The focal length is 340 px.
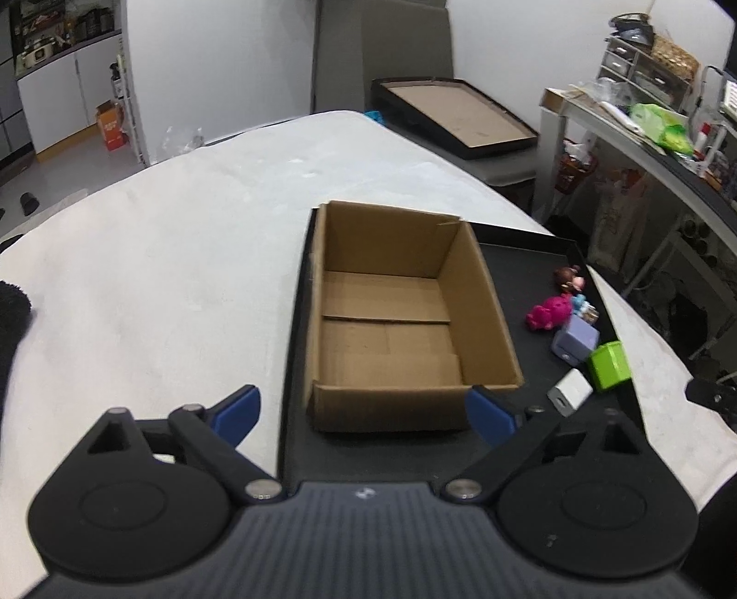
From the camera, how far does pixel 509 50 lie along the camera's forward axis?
0.745 m

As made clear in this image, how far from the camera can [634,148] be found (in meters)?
0.350

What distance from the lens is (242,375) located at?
31.1 centimetres

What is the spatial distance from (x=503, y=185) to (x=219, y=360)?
649mm

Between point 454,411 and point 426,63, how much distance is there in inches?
40.65

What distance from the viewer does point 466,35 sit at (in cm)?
81.1

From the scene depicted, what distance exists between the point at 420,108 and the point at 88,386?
0.871 m

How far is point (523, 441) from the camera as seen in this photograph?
75 millimetres

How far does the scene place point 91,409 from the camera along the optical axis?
10.21 inches

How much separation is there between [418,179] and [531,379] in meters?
0.385

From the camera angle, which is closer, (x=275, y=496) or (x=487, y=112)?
(x=275, y=496)

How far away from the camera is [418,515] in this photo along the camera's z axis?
2.03 inches

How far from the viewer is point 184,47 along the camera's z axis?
956mm

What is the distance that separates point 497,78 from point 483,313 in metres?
0.950

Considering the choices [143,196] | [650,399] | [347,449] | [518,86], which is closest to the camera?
[347,449]

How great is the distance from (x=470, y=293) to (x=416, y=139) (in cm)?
54.8

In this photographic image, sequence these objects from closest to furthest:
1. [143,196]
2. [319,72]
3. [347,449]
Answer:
[347,449], [143,196], [319,72]

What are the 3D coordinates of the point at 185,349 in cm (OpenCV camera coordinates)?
(-18.4, 4.5, 32.0)

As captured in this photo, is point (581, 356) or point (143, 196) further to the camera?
point (143, 196)

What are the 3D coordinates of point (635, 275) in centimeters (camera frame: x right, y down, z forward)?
(68.7, -7.8, 66.3)

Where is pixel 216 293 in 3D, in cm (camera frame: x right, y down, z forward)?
(-16.9, -1.5, 37.0)

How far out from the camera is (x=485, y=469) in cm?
6.5

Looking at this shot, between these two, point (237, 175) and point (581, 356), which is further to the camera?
point (237, 175)
